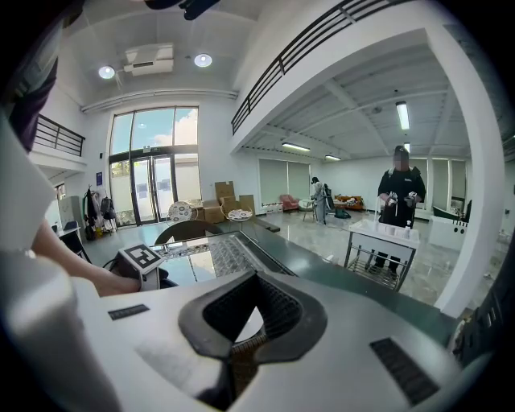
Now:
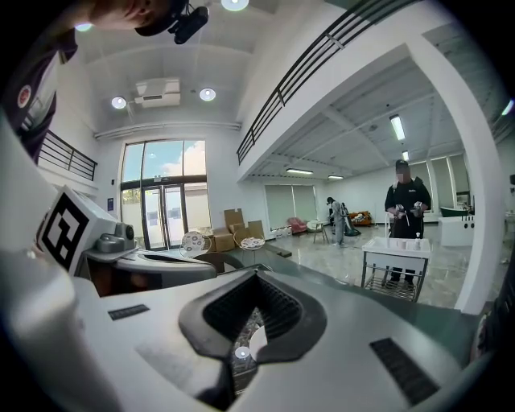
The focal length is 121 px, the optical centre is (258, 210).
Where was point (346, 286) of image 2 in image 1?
[329, 267]
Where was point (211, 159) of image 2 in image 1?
[203, 129]
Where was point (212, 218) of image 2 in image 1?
[202, 190]
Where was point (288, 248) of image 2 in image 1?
[277, 224]
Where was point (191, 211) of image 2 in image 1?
[181, 182]
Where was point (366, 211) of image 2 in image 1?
[359, 196]
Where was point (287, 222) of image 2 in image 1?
[279, 198]
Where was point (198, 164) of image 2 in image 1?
[189, 134]
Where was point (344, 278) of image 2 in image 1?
[328, 257]
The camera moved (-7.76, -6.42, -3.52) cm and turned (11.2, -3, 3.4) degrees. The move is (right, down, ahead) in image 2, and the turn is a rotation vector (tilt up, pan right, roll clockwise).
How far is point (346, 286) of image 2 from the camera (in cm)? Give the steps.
Match in image 1: (329, 267)
Lens distortion: too large to triangulate
Estimated depth ≈ 96.3 cm
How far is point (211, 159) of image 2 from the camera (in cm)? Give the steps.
Match in image 1: (203, 129)
Lens distortion: too large to triangulate
Estimated depth ≈ 374.1 cm
